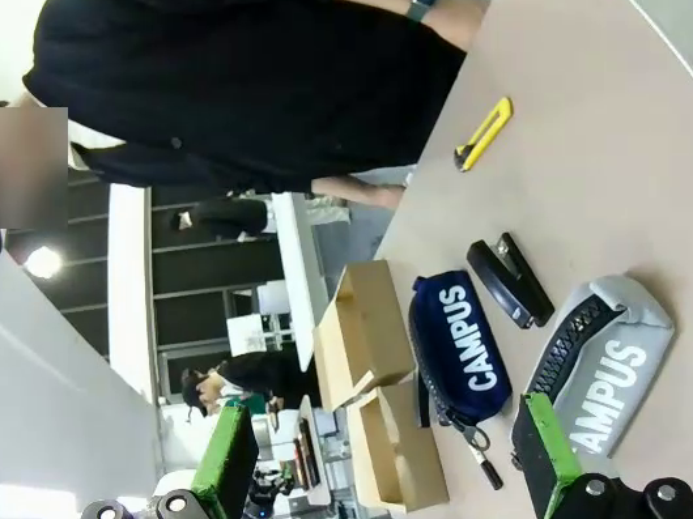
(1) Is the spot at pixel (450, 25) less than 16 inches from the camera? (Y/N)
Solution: N.
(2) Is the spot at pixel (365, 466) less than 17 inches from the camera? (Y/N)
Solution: N.
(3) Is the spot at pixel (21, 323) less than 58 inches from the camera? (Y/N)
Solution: N.
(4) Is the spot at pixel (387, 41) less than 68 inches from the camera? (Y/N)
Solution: Y.
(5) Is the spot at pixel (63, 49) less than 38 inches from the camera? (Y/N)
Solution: Y.
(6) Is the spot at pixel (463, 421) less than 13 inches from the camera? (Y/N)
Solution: N.
